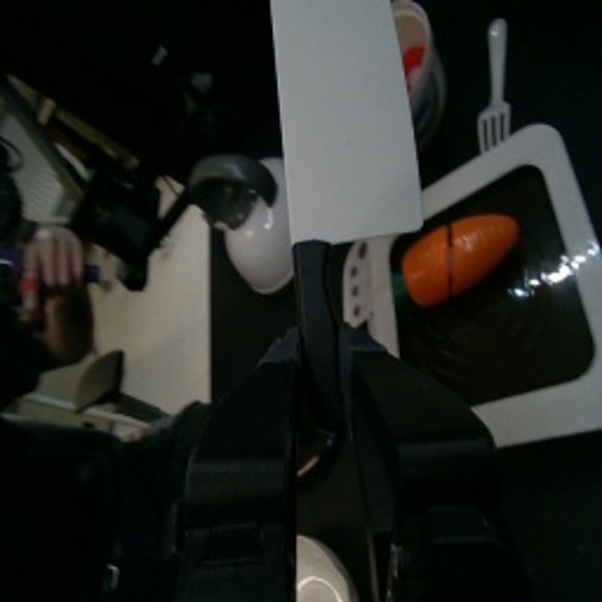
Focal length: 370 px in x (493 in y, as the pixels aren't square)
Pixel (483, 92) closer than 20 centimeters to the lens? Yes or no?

No

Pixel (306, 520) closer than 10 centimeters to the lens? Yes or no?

No

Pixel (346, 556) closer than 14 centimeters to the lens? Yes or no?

No

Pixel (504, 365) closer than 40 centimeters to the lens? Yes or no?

Yes

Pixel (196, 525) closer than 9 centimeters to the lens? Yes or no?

Yes

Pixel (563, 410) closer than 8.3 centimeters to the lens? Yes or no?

No

